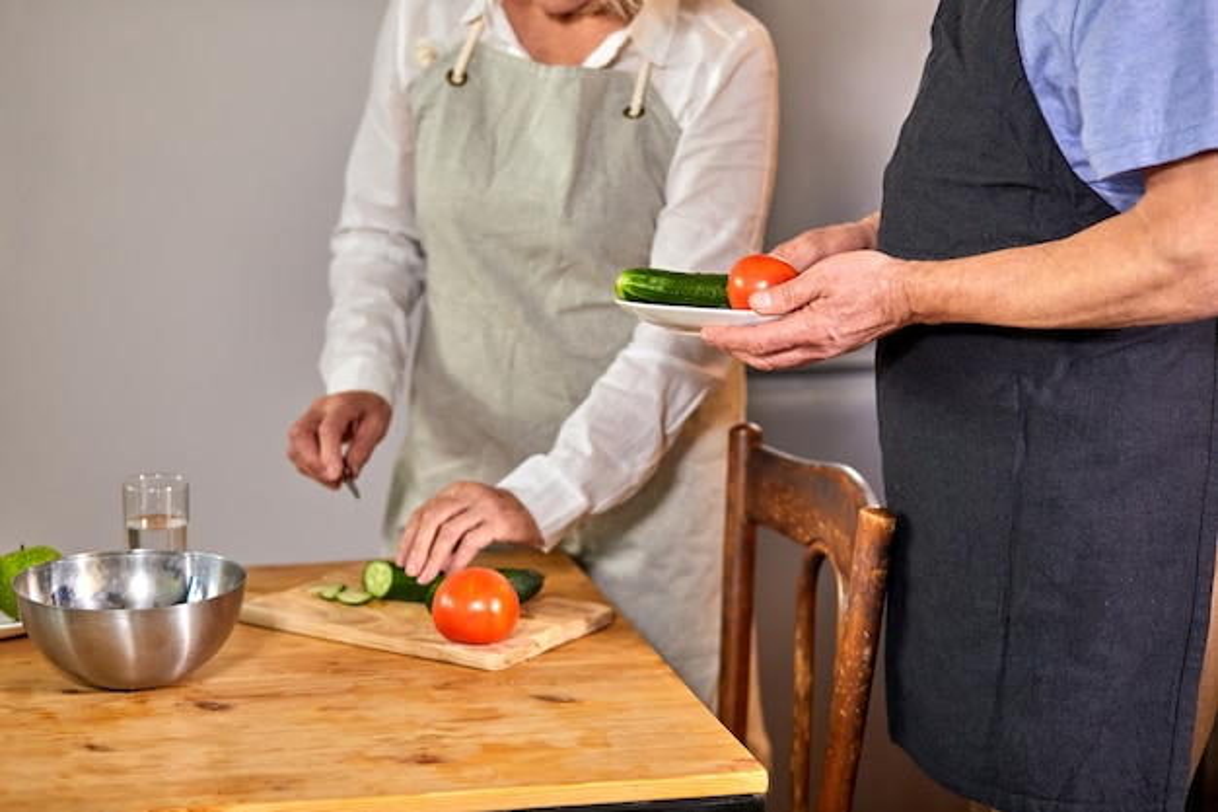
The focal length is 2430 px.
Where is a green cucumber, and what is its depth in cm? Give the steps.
Position in the image: (425, 592)
Edge pixels: (323, 594), (543, 583)
Size in the image = sqrt((543 - 323)**2 + (594 - 583)**2) = 220 px
Real size ~ 21.9 cm
Depth = focal length * real size / size in the image = 2430 * 21.9 / 220 = 241.9 cm
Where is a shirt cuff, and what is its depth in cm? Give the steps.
Position in the image: (547, 497)
Edge pixels: (522, 462), (569, 528)
Size in the image = sqrt((569 - 522)**2 + (528 - 462)**2) = 81 px
Real size ~ 8.5 cm
Depth = focal length * real size / size in the image = 2430 * 8.5 / 81 = 255.0 cm
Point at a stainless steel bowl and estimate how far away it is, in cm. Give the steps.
Position in the image: (131, 614)
Edge pixels: (22, 620), (240, 608)
Size in the image = sqrt((240 - 22)**2 + (620 - 608)**2) = 218 px
Real size ~ 19.0 cm
Depth = focal length * real size / size in the image = 2430 * 19.0 / 218 = 211.8 cm
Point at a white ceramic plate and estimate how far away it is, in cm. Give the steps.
Position in the image: (691, 316)
Edge pixels: (617, 302), (775, 318)
Size in the image = sqrt((775 - 617)**2 + (318 - 302)**2) = 159 px
Real size ~ 14.8 cm
Depth = focal length * real size / size in the image = 2430 * 14.8 / 159 = 226.2 cm
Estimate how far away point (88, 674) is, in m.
2.114
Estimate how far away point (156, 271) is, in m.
3.255
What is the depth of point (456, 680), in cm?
219.7
